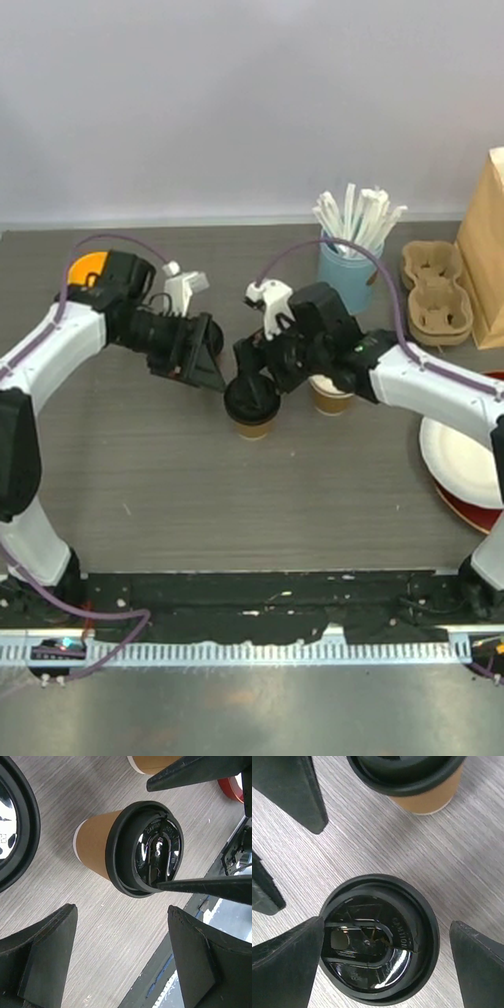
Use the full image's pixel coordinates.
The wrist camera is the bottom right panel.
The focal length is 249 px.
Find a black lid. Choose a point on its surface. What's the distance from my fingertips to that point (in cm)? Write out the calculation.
Where the fingertips would meet: pixel (385, 926), depth: about 14.9 cm
Black lid: pixel (376, 937), depth: about 15.4 cm
Forward = object depth - fingertip depth = 15.4 - 14.9 = 0.5 cm
Right of the fingertips: about -0.6 cm
Down from the fingertips: about 0.8 cm
Straight-line distance = sqrt(forward^2 + right^2 + down^2) = sqrt(0.5^2 + (-0.6)^2 + 0.8^2) = 1.1 cm
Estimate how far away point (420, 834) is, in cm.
25.2
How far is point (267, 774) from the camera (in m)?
0.148
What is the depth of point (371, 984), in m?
0.154
